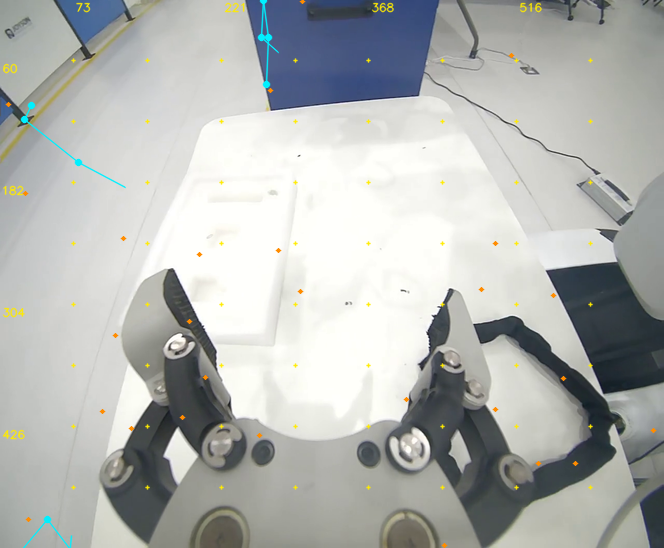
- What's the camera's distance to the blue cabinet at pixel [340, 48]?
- about 545mm
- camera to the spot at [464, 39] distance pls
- about 2087mm
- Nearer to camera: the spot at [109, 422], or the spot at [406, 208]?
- the spot at [406, 208]
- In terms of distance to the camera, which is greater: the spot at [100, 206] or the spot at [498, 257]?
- the spot at [100, 206]
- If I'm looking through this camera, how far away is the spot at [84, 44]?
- about 2715mm
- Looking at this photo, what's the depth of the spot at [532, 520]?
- about 211mm
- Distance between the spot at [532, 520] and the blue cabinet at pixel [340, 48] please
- about 850mm
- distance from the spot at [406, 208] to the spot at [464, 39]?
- about 2913mm
